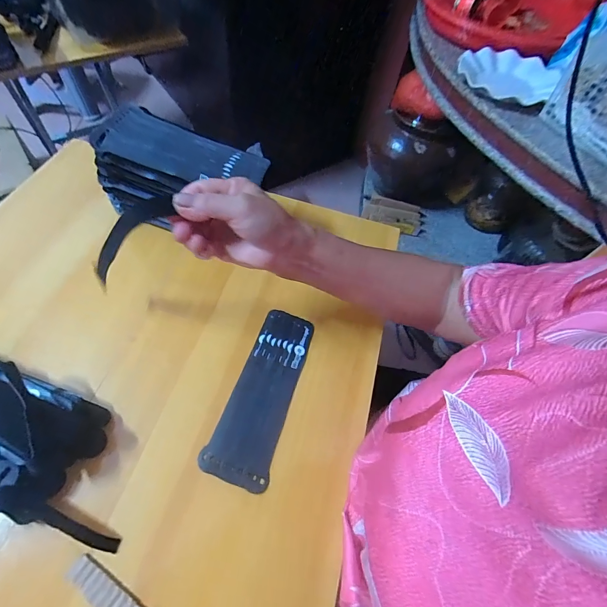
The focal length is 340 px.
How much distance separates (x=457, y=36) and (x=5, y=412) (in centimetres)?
97.9

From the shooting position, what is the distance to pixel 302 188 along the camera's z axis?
126.2cm

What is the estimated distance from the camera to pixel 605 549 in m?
0.16

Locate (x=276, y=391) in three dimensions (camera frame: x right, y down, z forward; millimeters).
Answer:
(-33, 101, 394)

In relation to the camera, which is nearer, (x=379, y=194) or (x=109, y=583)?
(x=109, y=583)

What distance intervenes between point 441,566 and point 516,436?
0.09 metres

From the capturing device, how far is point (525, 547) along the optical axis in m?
0.19

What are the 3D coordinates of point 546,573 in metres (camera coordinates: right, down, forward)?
(0.117, 0.130, 0.175)

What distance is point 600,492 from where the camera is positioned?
0.17 m

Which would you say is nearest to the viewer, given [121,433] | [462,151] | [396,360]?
[121,433]

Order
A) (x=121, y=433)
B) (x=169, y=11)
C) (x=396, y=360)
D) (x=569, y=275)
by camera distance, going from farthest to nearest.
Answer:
(x=169, y=11)
(x=396, y=360)
(x=121, y=433)
(x=569, y=275)

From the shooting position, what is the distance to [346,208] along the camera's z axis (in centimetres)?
126.0

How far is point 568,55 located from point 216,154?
67.8 cm

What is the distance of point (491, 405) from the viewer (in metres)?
0.24

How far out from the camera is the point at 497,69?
2.147 ft

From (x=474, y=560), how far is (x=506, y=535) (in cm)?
2.3

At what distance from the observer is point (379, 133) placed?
3.471ft

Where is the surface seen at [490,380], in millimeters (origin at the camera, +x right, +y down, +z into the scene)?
(130, 53, 247)

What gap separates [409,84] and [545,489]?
107.0 cm

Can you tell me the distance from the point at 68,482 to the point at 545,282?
0.45m

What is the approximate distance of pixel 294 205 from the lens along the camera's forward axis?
562 mm

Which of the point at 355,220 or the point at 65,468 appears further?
the point at 355,220

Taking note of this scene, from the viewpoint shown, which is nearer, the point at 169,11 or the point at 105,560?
the point at 105,560
